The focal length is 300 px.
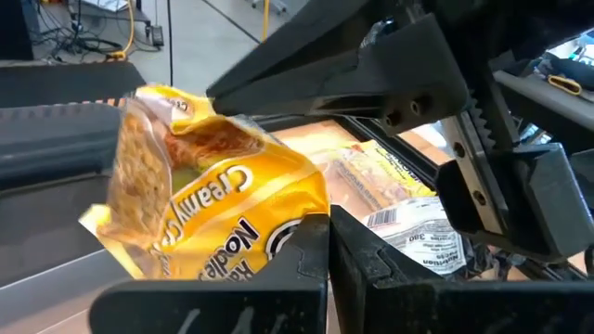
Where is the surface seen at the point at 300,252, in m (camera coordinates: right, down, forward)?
(0.000, 0.019, 0.069)

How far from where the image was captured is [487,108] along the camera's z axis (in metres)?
0.10

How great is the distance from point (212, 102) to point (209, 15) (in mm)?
3712

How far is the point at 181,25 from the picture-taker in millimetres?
2814

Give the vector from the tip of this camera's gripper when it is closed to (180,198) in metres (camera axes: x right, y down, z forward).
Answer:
(-0.054, -0.009, 0.002)

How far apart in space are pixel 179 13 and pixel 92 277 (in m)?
3.46

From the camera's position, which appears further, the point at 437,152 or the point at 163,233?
the point at 437,152

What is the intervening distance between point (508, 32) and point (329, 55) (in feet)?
0.19

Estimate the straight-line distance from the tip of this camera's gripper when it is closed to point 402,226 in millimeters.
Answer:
174

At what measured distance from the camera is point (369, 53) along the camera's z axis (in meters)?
0.10

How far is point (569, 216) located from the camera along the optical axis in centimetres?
8.7

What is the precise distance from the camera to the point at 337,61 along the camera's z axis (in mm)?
101

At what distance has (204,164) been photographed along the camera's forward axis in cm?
10.7

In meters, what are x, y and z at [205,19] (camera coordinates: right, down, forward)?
(-0.990, -1.592, 3.147)

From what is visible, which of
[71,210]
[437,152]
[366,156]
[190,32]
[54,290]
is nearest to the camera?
[54,290]

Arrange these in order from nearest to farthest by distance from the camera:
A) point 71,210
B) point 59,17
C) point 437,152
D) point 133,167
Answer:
point 133,167 → point 71,210 → point 437,152 → point 59,17

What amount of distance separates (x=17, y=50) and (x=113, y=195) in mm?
2278

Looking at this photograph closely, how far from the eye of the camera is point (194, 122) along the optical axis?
111mm

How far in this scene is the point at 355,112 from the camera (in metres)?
0.13

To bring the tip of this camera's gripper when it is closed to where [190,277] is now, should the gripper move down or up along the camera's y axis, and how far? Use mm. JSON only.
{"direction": "down", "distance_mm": 22}

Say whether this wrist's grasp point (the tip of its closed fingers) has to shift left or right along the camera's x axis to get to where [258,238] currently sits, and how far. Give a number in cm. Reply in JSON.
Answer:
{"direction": "left", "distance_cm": 2.4}

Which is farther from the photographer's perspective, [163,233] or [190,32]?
[190,32]

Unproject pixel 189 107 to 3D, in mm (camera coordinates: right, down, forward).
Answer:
(-42, -24, 114)

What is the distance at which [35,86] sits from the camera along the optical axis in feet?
5.21

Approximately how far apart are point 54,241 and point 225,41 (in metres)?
2.96

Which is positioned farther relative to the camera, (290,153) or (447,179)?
(447,179)

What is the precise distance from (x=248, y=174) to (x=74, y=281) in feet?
0.62
